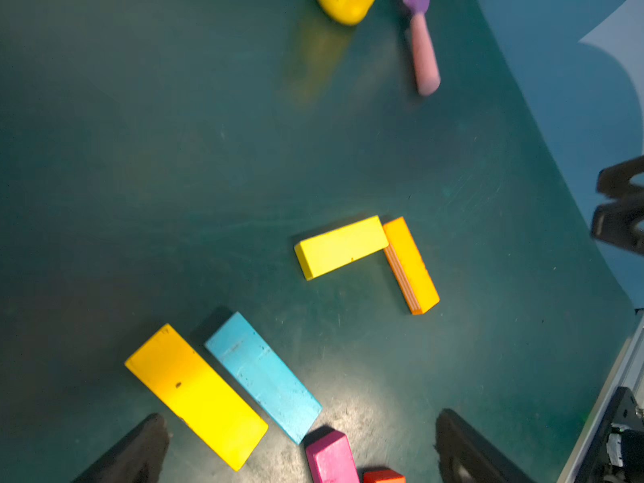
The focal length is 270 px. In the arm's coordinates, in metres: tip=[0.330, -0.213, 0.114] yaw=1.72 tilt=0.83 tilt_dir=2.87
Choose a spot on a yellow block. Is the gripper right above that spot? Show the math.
Yellow block: at (165, 363)
Spot straight below the gripper: (245, 376)
Offset right in the picture ≈ -0.048 m
Offset up in the picture ≈ 0.009 m
Picture right, in the arm's axes = (cos(yaw), sin(yaw)) = (cos(1.72), sin(1.72)) = (-0.149, 0.989)
Picture up, in the arm's axes = (-sin(yaw), cos(yaw)) = (-0.989, -0.149)
Move = offset right · picture right + offset up · picture up = -0.048 · (-0.149, 0.989) + 0.009 · (-0.989, -0.149) = (-0.002, -0.049) m
New position = tip + move = (0.330, -0.213) + (-0.002, -0.049) = (0.328, -0.262) m
Distance to move = √((-0.002)² + (-0.049)²) = 0.049 m
Lined up (within 0.02 m)? 0.049 ≥ 0.02, so no
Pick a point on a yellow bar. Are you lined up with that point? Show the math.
Yellow bar: at (403, 255)
Spot straight below the gripper: (245, 376)
Offset right in the picture ≈ 0.141 m
Offset up in the picture ≈ 0.090 m
Picture right, in the arm's axes = (cos(yaw), sin(yaw)) = (cos(1.72), sin(1.72)) = (-0.149, 0.989)
Picture up, in the arm's axes = (-sin(yaw), cos(yaw)) = (-0.989, -0.149)
Move = offset right · picture right + offset up · picture up = 0.141 · (-0.149, 0.989) + 0.090 · (-0.989, -0.149) = (-0.110, 0.126) m
New position = tip + move = (0.330, -0.213) + (-0.110, 0.126) = (0.220, -0.087) m
Distance to move = √((-0.110)² + 0.126²) = 0.167 m
Lined up (within 0.02 m)? 0.167 ≥ 0.02, so no
